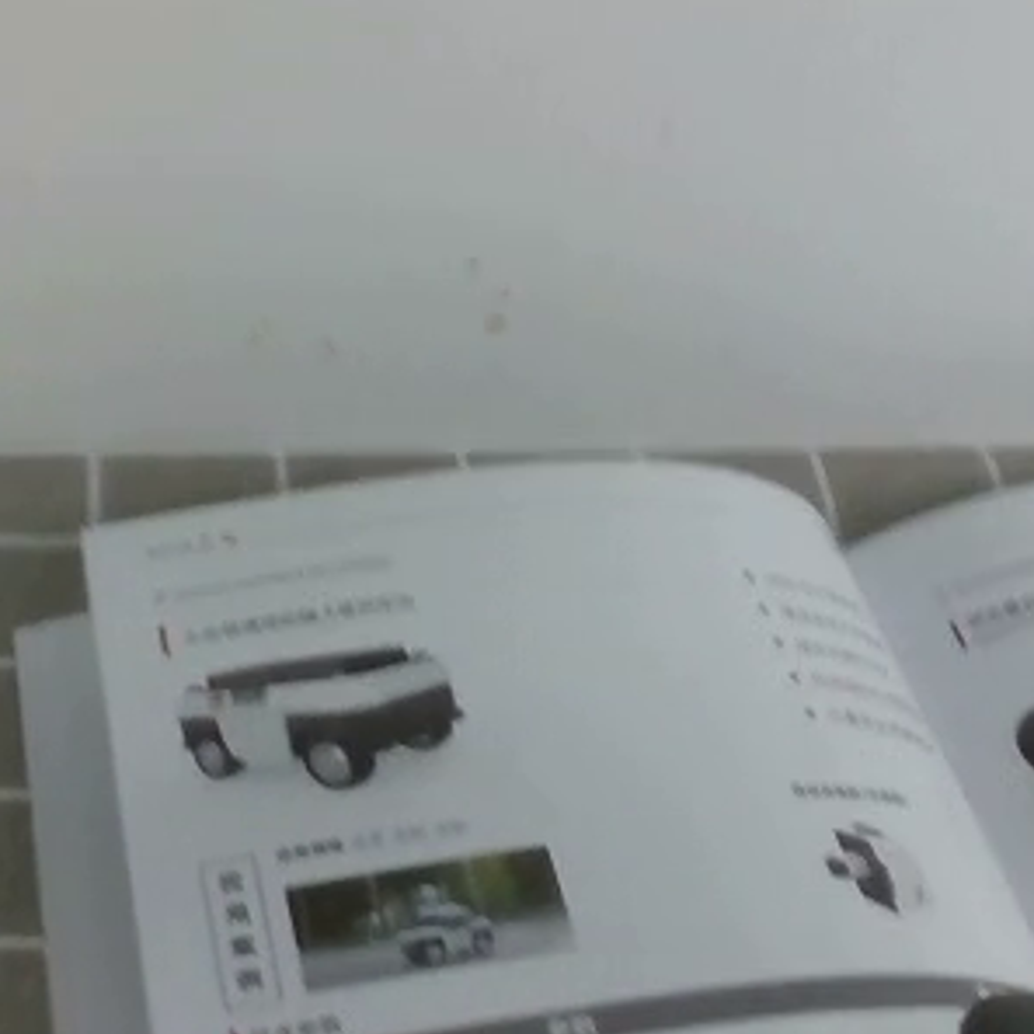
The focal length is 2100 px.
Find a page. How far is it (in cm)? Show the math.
Pixel: (576, 913)
Edge pixels: (149, 1021), (1012, 903)
Size in pixels = √((1012 - 149)² + (1021 - 903)²) = 871 px
Actual size ≈ 19.5 cm
Distance from the camera = focal length × actual size / size in pixels = 2100 × 19.5 / 871 = 47.0 cm
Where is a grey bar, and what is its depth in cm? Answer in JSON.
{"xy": [670, 1011], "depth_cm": 43.3}
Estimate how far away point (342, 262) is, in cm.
50.8
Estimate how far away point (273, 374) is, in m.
0.54
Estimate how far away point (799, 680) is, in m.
0.51
